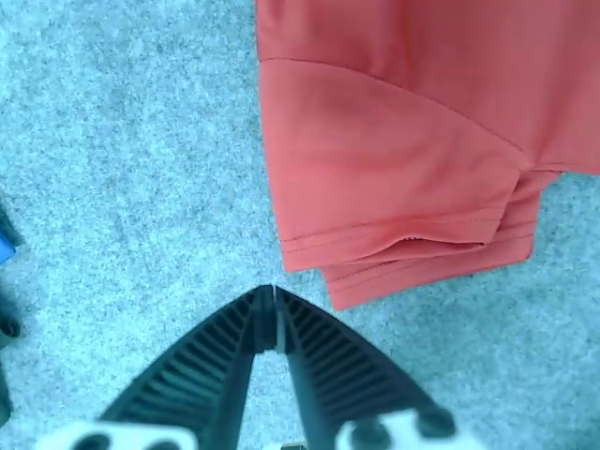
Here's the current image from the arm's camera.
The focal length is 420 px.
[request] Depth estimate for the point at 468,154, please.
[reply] 20.5 centimeters from the camera.
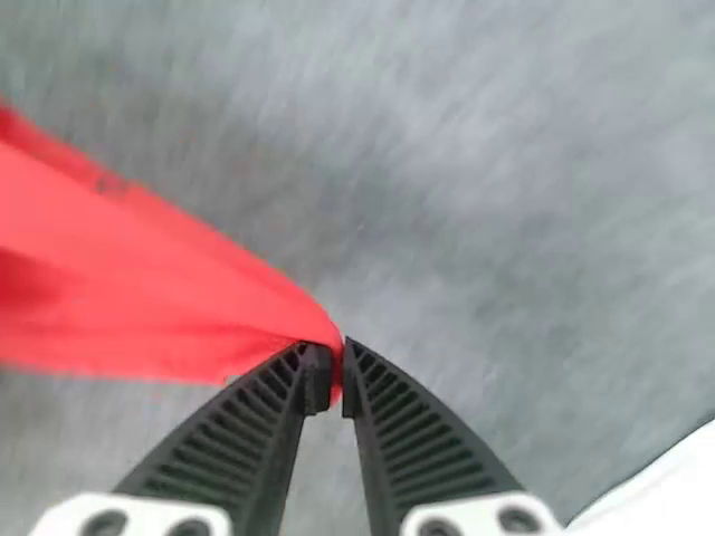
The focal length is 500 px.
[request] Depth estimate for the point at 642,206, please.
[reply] 33.4 centimeters from the camera.
